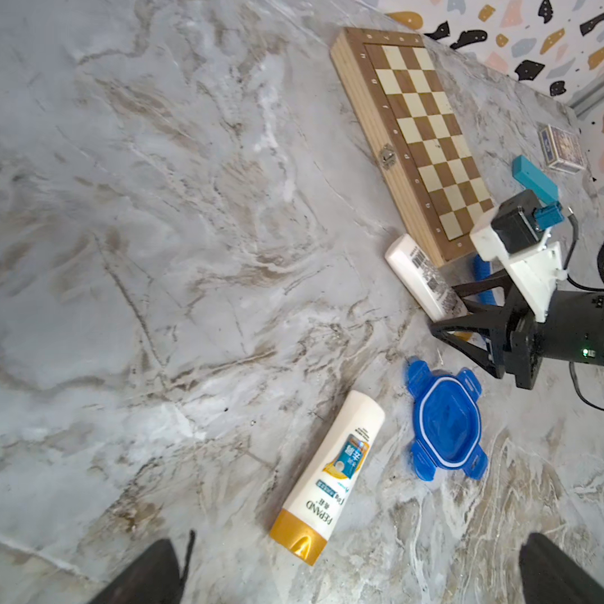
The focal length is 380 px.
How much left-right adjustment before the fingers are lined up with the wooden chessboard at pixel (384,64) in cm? right by 3.2
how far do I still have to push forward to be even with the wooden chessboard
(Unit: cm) 41.3
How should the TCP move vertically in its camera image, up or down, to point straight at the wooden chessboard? up
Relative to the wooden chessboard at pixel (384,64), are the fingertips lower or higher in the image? lower
